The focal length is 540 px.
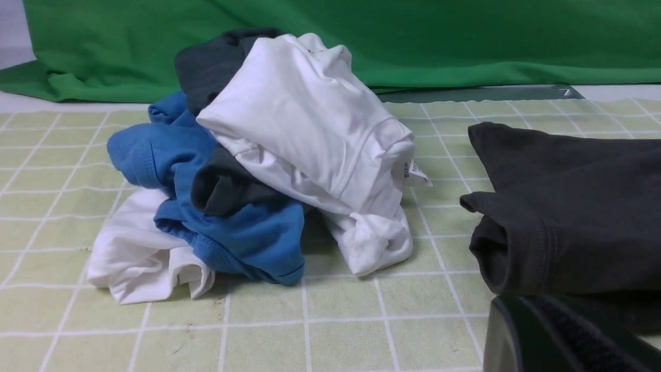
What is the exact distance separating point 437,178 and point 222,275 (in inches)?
8.24

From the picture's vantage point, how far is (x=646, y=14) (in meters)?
0.62

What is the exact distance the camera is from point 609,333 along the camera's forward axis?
9.9 centimetres

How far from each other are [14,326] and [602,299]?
0.34 m

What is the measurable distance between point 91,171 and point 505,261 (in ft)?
1.13

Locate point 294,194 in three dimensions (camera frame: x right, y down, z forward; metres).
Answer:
(-0.025, 0.006, 0.347)

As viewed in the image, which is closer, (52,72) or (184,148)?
(184,148)

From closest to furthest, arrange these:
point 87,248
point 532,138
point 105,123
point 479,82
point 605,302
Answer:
point 605,302, point 87,248, point 532,138, point 105,123, point 479,82

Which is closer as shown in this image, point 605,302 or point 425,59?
point 605,302

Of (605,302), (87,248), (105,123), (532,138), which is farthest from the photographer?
(105,123)

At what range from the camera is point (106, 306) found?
0.32 m

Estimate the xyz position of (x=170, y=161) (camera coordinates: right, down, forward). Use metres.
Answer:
(-0.102, -0.015, 0.338)

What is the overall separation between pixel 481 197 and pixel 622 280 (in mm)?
101

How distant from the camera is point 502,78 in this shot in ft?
2.08

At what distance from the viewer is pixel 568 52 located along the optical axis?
25.07 inches

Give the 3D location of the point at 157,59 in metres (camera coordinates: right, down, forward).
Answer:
(-0.199, -0.143, 0.614)

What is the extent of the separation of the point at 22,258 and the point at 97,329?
0.10 meters

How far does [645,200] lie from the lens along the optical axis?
0.37m

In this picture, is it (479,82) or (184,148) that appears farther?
(479,82)

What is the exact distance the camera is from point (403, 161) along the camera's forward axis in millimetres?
411

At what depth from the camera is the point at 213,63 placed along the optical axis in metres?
0.43

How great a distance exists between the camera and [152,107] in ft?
1.55

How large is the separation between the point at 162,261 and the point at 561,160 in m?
0.33
